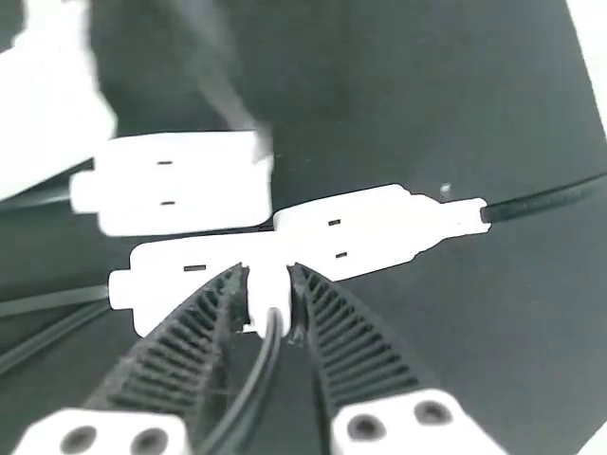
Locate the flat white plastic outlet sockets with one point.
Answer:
[181,270]

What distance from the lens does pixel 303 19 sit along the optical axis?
0.639 ft

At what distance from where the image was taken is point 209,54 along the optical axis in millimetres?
179

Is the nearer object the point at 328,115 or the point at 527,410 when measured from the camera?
the point at 328,115

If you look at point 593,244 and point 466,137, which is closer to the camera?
point 466,137

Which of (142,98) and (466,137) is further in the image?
(466,137)

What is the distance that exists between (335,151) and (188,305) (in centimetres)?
11.8

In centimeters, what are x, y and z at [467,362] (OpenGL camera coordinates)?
(9.4, -7.8, -24.1)

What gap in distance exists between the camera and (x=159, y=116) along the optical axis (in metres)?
0.172

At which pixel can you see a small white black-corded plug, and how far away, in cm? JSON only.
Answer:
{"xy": [270, 297], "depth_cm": 12.2}

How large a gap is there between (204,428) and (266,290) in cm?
4.6

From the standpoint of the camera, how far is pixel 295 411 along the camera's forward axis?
0.654 ft

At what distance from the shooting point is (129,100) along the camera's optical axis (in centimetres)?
16.8

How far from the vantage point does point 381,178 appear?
211 mm

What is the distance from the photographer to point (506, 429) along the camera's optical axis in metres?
0.253

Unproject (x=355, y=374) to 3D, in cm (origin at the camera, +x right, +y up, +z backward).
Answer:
(1.2, -3.2, -8.9)

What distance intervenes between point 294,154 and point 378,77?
0.059 meters

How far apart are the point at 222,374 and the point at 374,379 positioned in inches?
1.27

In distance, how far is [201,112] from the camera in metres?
0.178
